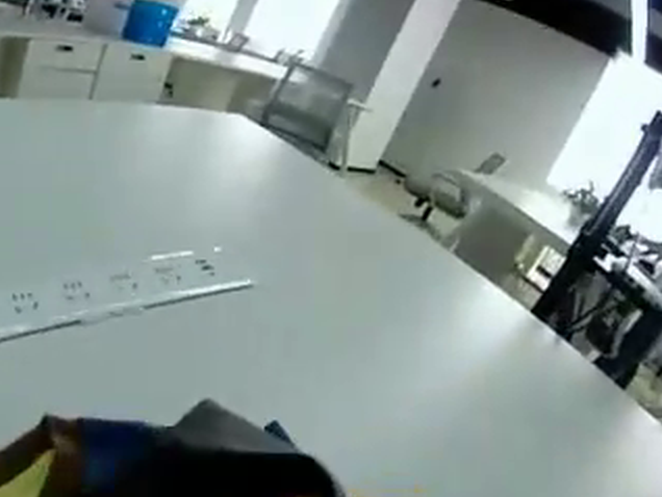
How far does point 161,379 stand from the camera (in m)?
0.256

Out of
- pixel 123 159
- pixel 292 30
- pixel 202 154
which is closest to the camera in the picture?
pixel 123 159

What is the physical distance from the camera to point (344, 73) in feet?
14.159

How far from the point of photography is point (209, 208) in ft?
1.650

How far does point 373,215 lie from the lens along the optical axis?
74.5 cm

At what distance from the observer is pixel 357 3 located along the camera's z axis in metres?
4.181

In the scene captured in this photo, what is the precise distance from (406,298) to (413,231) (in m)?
0.273

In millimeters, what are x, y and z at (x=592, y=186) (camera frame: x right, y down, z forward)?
(2134, -587, 3154)

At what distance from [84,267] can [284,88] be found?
106.47 inches

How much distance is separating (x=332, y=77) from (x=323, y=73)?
6.6 centimetres

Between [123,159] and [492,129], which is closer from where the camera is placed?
[123,159]

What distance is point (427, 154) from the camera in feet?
16.636

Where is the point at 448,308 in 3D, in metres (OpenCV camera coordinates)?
(0.149, 0.074, 0.540)

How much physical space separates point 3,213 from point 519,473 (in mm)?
520

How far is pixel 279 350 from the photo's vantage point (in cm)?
33.2

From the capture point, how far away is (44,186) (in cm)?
39.5

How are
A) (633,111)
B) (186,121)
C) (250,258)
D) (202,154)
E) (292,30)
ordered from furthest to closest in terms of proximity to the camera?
1. (292,30)
2. (633,111)
3. (186,121)
4. (202,154)
5. (250,258)

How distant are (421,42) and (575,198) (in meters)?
2.293

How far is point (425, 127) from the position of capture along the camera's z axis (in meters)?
5.051

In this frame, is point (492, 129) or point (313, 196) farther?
point (492, 129)

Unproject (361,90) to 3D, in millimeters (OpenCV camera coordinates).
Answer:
(296, -1601, 4227)

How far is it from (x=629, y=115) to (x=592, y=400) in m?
4.711
